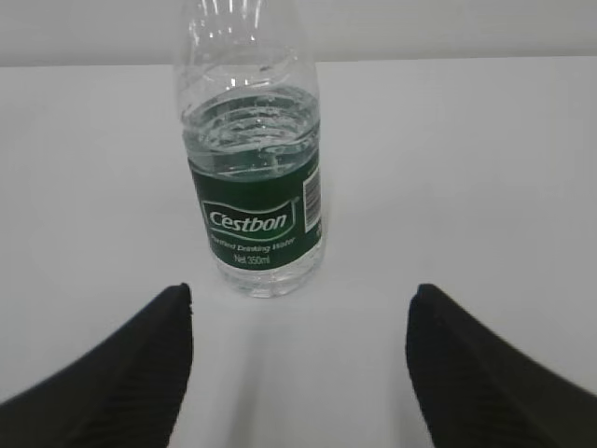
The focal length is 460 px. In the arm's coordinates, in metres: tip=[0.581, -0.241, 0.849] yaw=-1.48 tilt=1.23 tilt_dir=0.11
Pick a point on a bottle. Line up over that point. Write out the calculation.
Bottle: pixel (247, 92)
Going straight down, the gripper lands at: (309, 435)
Error right in the picture ≈ -0.017 m
Error up in the picture ≈ 0.091 m
Picture right, in the arm's axes = (cos(yaw), sin(yaw)) = (cos(-1.48), sin(-1.48)) = (0.091, -0.996)
Picture up, in the arm's axes = (-sin(yaw), cos(yaw)) = (0.996, 0.091)
Move = error right × picture right + error up × picture up = -0.017 × (0.091, -0.996) + 0.091 × (0.996, 0.091) = (0.089, 0.025) m
Goal = tip + move = (0.581, -0.241) + (0.089, 0.025) = (0.670, -0.216) m
Distance to move = √(0.089² + 0.025²) = 0.092 m
Already lined up (within 0.02 m)? 0.092 ≥ 0.02, so no
